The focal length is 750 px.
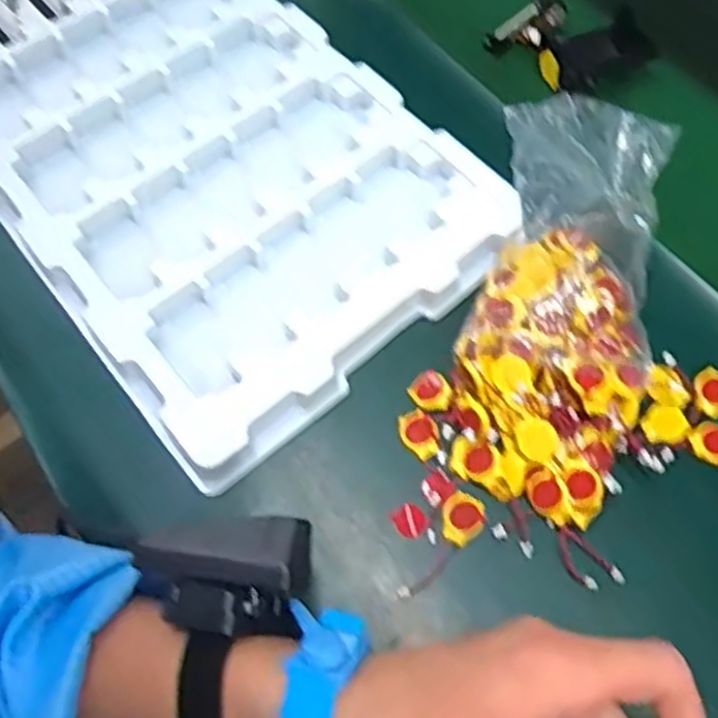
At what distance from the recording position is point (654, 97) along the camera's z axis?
0.496 m

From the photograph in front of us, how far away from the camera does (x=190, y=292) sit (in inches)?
16.94

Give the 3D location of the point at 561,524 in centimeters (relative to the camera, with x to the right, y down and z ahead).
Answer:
(9.9, 8.0, 37.8)

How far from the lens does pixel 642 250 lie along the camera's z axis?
16.20 inches

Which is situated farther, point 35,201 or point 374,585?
point 35,201

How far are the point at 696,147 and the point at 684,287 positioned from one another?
0.133m

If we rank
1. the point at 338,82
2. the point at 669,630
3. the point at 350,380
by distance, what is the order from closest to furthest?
1. the point at 669,630
2. the point at 350,380
3. the point at 338,82

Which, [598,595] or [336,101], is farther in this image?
[336,101]

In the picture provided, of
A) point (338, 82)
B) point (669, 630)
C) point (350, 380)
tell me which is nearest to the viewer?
point (669, 630)

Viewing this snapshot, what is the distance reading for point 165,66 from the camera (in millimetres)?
487

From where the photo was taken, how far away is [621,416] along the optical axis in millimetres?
382

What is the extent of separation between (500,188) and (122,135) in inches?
9.73

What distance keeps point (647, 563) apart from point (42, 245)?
1.211ft

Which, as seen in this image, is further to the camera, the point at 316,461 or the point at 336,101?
the point at 336,101

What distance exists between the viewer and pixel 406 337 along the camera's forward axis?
429 millimetres

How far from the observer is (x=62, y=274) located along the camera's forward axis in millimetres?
432

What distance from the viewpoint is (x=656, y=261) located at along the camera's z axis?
423 mm

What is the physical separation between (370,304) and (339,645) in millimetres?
185

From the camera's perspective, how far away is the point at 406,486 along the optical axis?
394 mm

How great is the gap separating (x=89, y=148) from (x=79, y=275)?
0.097 metres

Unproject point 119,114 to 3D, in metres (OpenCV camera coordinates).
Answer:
(-0.159, -0.163, 0.482)

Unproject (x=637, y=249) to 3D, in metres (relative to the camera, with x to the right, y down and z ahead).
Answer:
(0.154, -0.061, 0.411)

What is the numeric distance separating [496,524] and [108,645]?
0.607 feet
